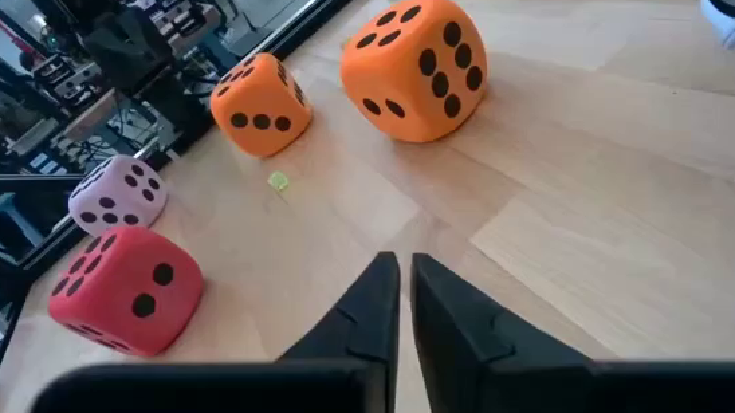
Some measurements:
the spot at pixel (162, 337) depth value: 0.335 m
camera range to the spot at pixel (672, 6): 0.279 m
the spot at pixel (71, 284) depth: 0.320 m
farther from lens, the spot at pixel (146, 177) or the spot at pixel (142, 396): the spot at pixel (146, 177)
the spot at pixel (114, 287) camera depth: 0.313 m
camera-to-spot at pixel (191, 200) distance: 0.522 m
